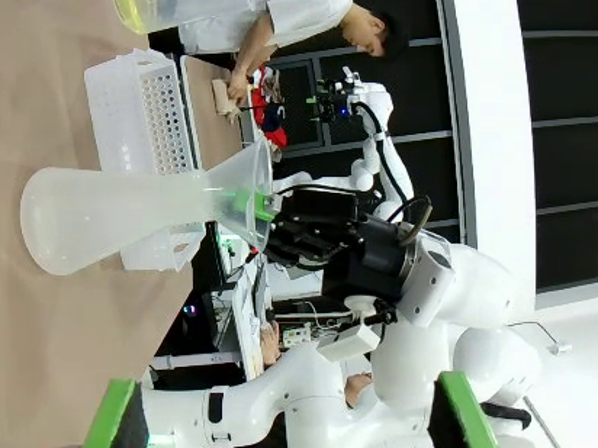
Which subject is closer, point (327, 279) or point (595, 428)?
point (327, 279)

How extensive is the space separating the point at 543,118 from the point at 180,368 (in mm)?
3849

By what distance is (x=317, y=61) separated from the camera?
4.38m

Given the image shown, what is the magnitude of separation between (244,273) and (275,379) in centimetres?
127.8

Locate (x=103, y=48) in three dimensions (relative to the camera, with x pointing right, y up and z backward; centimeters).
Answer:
(-27.2, 24.8, -67.5)

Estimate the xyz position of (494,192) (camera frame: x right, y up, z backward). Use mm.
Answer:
(1739, 292, -4460)

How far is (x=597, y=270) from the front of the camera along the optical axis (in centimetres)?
490.5

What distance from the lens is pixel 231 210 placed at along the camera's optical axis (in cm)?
45.5

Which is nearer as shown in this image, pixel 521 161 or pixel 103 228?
pixel 103 228

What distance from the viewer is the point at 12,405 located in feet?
1.17

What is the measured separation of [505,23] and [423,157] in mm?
1408

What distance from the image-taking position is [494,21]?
13.094 feet

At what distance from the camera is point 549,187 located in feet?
15.07

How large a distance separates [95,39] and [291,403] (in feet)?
2.16

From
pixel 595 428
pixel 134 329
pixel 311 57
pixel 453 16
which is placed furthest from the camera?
pixel 311 57

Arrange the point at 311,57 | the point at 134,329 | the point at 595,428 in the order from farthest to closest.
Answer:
the point at 311,57, the point at 595,428, the point at 134,329

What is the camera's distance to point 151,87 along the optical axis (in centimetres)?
79.0

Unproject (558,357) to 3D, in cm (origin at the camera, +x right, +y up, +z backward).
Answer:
(224.6, -113.7, -406.2)

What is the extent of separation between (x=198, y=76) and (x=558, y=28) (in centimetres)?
370.2

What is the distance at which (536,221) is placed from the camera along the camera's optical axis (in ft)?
15.39

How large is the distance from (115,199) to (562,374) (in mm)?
4308

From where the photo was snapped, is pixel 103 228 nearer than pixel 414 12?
Yes

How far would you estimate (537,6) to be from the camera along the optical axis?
4055 mm
